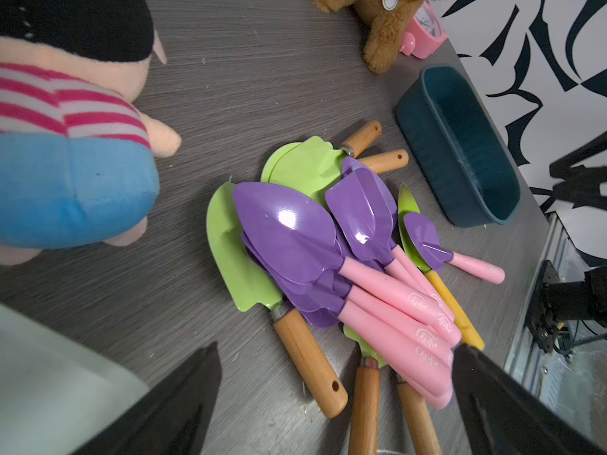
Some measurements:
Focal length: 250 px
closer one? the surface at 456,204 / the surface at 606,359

The surface at 456,204

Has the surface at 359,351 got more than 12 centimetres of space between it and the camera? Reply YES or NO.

YES

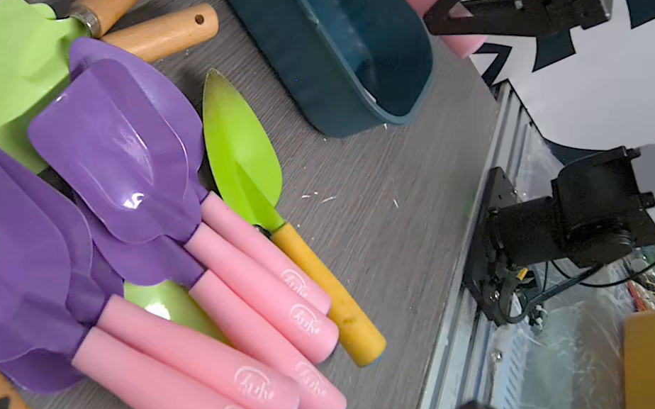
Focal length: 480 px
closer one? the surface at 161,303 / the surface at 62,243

The surface at 62,243

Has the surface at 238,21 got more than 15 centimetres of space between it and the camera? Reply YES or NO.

YES

